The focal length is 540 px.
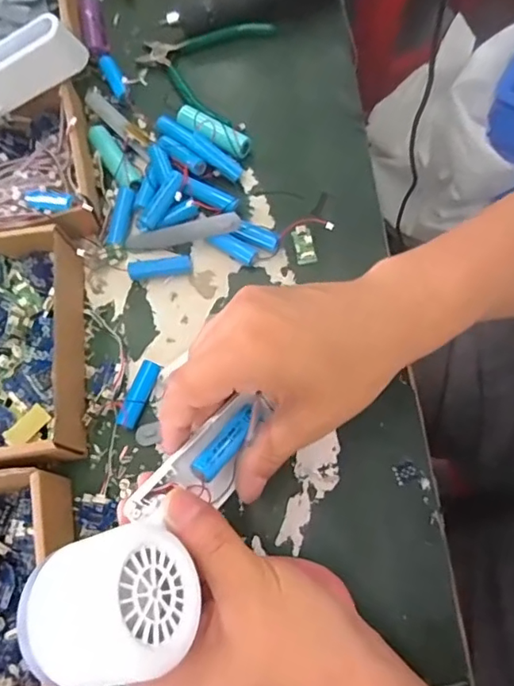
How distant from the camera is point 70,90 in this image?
44.8 centimetres

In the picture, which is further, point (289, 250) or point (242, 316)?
point (289, 250)

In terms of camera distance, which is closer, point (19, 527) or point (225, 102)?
point (19, 527)

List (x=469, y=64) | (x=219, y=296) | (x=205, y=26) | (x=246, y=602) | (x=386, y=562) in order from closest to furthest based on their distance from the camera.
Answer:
(x=246, y=602), (x=386, y=562), (x=219, y=296), (x=205, y=26), (x=469, y=64)

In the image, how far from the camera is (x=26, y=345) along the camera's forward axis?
1.256 ft

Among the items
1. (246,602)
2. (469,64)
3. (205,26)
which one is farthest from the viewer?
(469,64)

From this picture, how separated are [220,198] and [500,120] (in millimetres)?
658

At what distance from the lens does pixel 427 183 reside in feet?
3.052

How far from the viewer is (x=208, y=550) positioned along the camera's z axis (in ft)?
0.824

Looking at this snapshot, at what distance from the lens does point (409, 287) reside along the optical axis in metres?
0.291

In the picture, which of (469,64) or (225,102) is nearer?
(225,102)

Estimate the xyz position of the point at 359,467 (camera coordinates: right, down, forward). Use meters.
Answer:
(0.071, 0.086, 0.375)

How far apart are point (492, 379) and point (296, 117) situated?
315mm

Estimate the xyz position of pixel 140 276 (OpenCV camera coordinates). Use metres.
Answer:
(-0.092, -0.052, 0.429)

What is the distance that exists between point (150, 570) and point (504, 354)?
17.21 inches

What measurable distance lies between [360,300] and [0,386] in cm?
25.8

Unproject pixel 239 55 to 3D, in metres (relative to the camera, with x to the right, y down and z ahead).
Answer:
(-0.016, -0.260, 0.494)

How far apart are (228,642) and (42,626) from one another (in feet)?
0.264

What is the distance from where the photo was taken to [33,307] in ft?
1.300

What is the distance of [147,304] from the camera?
427mm

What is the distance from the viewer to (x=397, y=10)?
3.345 feet

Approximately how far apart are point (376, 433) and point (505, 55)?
79.3 cm

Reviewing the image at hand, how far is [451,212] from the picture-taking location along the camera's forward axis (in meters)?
0.959
